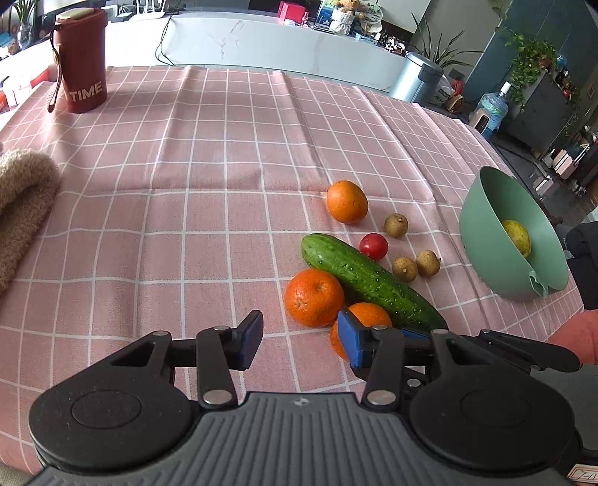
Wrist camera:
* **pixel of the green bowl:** [501, 258]
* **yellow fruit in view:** yes
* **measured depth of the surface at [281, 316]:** 210 mm
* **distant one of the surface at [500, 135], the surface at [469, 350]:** the surface at [500, 135]
